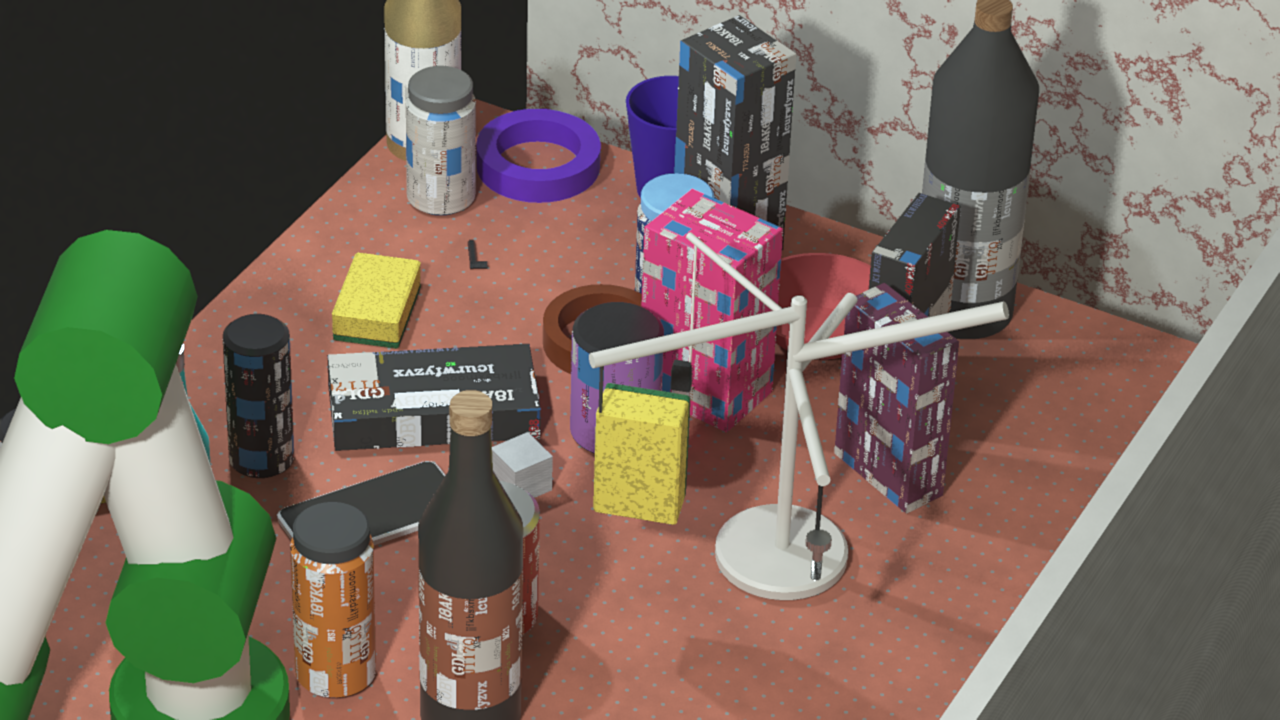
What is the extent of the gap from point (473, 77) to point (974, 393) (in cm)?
186.2

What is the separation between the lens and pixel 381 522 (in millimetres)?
2949

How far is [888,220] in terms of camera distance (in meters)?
3.519

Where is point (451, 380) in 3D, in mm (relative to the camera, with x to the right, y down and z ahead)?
(-155, 17, 3050)

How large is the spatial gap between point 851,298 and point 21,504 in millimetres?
683

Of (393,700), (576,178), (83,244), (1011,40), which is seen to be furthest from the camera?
(576,178)

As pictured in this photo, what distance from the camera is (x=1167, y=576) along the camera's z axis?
271.0 centimetres

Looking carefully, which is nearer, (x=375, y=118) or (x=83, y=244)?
(x=83, y=244)

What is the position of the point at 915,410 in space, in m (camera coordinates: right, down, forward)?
(0.217, 0.040, 2.921)

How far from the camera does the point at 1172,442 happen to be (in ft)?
8.478

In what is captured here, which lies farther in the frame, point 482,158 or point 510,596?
point 482,158

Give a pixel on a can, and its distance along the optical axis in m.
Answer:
(258, 395), 2.940 m

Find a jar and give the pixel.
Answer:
[333,599]

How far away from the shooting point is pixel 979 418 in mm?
3085

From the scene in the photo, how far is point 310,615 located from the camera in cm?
274.9

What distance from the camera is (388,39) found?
129.17 inches

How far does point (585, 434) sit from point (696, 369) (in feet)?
0.350

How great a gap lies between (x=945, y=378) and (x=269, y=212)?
1846mm

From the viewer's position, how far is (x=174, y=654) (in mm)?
2667
